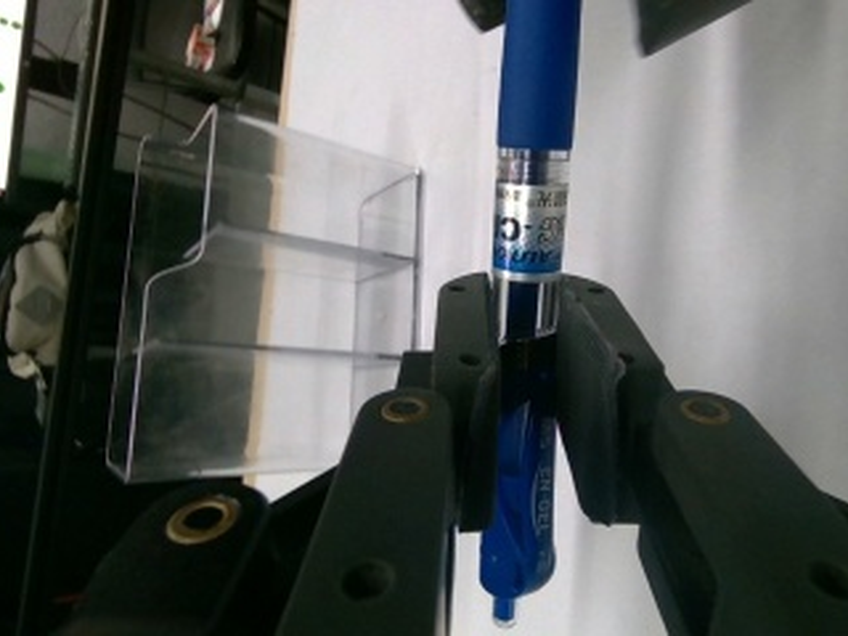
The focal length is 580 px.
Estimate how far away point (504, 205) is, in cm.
9.1
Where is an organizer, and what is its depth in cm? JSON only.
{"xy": [268, 319], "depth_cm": 20.2}
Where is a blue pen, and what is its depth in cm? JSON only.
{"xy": [531, 314], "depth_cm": 9.1}
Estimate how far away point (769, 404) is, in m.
0.126
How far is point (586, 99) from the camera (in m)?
0.180
